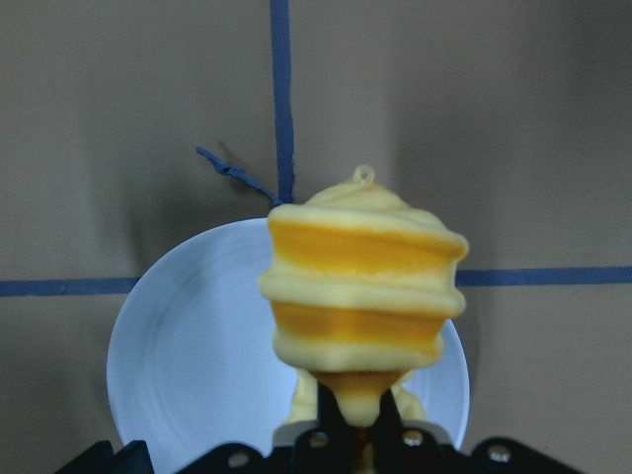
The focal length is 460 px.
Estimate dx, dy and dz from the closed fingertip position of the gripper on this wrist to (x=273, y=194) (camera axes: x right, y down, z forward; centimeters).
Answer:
(-3.7, -8.2, 9.9)

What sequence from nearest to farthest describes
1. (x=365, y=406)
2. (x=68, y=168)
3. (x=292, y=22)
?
(x=365, y=406), (x=292, y=22), (x=68, y=168)

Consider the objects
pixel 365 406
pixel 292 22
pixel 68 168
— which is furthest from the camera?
pixel 68 168

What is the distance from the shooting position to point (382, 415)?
0.129 meters

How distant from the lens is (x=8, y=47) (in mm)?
252

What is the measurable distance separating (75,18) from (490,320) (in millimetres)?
286

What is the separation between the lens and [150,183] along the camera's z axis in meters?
0.263

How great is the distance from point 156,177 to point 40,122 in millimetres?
72

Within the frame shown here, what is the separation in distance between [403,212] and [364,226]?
0.048ft

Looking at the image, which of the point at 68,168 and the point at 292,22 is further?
the point at 68,168

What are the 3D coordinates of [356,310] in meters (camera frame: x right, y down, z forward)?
(0.010, 0.018, 0.113)

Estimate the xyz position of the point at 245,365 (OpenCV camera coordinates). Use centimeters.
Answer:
(-4.4, 7.8, 27.9)

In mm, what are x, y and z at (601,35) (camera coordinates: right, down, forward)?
(146, -104, 235)

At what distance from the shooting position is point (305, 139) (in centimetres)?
25.3

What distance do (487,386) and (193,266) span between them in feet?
0.614

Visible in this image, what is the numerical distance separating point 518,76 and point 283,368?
210 mm

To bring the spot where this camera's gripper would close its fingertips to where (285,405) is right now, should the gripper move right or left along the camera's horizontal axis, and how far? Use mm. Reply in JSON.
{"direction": "left", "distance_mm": 32}

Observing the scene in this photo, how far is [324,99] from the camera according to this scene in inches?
9.78

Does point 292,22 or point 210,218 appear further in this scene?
point 210,218

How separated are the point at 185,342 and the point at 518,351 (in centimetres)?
19.8

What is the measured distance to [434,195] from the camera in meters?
0.255

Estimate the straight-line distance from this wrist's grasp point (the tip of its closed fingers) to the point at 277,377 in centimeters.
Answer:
12.7

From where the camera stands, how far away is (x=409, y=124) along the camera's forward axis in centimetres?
24.8

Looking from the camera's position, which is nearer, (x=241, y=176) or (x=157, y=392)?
(x=241, y=176)

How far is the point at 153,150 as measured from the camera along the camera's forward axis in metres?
0.259

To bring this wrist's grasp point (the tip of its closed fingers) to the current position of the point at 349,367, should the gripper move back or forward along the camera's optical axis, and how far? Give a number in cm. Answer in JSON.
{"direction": "back", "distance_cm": 4.6}

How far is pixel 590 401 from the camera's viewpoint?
0.273 meters
